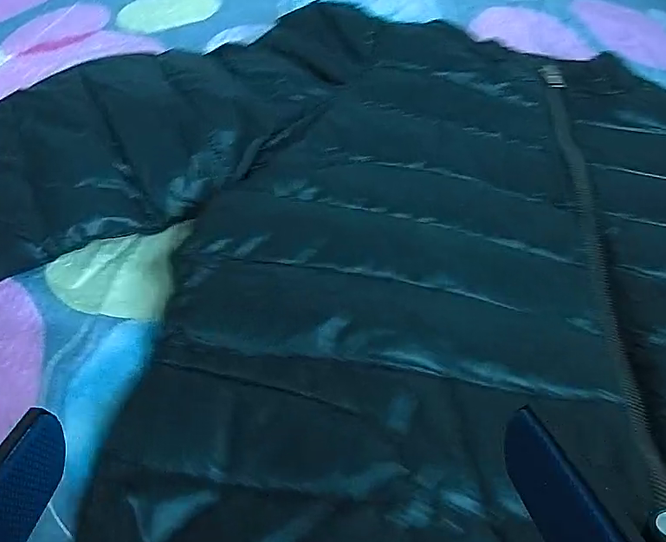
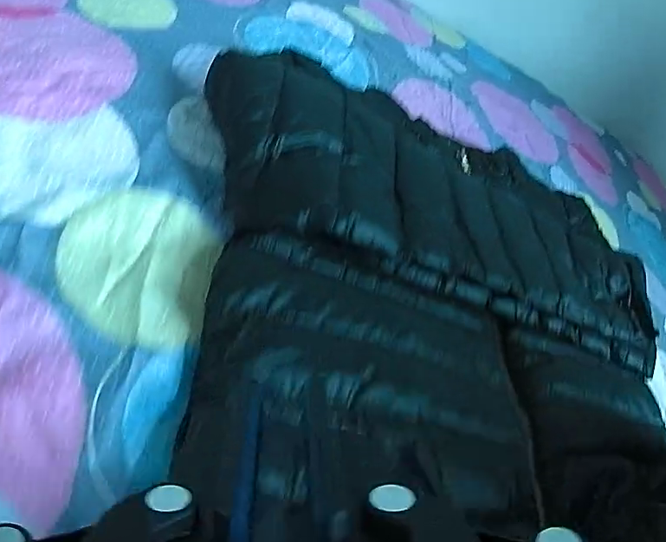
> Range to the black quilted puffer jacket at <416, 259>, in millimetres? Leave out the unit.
330
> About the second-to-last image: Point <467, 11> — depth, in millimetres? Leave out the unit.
483
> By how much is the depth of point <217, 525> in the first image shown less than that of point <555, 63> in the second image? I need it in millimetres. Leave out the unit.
705
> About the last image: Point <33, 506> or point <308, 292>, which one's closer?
point <33, 506>
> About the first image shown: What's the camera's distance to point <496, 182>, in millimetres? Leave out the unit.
285
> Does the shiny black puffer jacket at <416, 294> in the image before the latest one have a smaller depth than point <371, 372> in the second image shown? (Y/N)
Y
